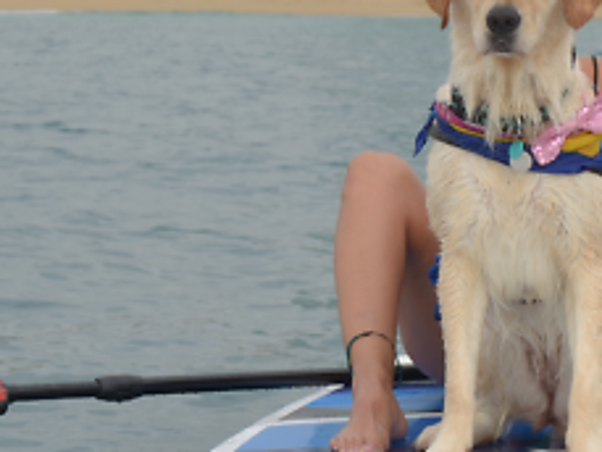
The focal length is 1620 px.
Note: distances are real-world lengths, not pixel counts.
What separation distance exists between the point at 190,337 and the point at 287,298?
53.8 inches

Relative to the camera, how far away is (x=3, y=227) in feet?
46.5

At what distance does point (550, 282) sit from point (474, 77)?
0.63m

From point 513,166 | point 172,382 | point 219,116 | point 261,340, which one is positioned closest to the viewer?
point 513,166

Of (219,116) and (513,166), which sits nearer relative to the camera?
(513,166)

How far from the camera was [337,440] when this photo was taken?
529 cm

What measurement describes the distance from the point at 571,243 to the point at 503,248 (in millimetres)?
196

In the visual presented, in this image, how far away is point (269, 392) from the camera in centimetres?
861

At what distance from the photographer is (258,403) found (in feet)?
27.2

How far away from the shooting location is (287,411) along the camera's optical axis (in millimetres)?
6065

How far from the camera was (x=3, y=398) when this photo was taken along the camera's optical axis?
5.94 m

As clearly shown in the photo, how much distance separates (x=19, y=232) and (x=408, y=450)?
895cm

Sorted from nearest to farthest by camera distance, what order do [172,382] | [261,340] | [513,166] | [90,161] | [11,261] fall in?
[513,166], [172,382], [261,340], [11,261], [90,161]

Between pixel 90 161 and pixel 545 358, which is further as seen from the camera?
pixel 90 161

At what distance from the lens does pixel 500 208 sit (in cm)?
455

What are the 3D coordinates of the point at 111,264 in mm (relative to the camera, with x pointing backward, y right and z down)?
(-12305, -1363, 269)

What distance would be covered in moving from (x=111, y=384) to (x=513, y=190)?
198cm

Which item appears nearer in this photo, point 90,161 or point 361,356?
point 361,356

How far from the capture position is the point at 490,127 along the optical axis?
4.57m

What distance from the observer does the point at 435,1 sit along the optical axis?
4.59m

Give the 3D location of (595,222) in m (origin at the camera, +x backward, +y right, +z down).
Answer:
(-4.53, 0.82, -0.01)

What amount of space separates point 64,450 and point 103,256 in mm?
5467

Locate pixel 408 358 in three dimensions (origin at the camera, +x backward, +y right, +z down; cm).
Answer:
(-649, 43, 52)
